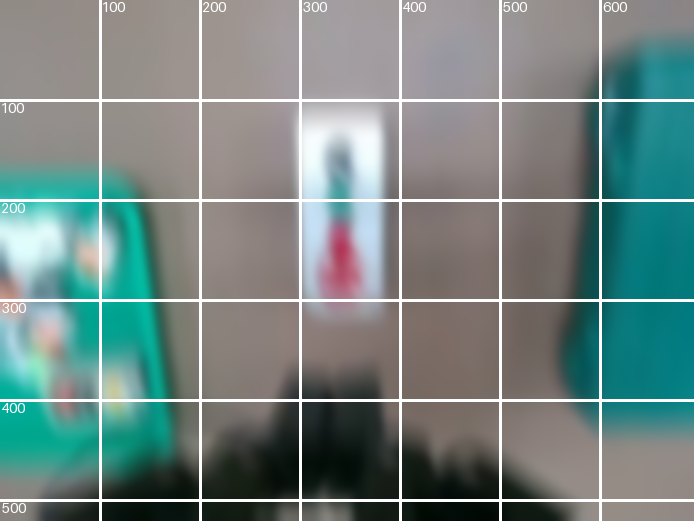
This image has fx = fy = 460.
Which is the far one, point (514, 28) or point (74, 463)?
point (74, 463)
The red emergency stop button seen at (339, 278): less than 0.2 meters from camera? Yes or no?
no
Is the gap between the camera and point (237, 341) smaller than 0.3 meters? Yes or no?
no
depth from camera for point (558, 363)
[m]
0.501 meters
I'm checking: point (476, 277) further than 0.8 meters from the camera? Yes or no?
no
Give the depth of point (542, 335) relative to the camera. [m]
0.492 meters
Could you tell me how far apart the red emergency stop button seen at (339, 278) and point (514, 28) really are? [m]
0.275 meters
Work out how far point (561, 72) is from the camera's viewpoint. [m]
0.413 meters
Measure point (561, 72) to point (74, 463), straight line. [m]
0.687 meters
